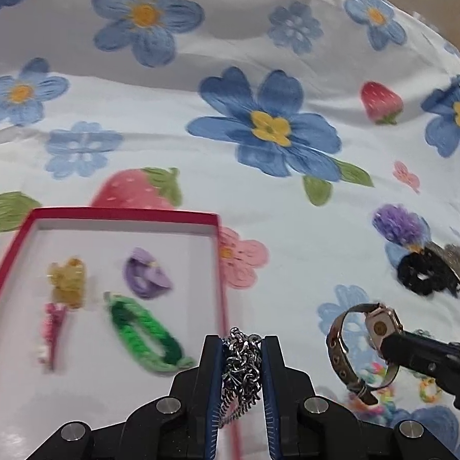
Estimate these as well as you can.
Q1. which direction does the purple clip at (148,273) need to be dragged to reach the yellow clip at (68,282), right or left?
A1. left

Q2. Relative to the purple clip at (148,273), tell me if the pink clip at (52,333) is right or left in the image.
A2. left

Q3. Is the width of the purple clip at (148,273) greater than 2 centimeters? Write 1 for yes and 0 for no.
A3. 1

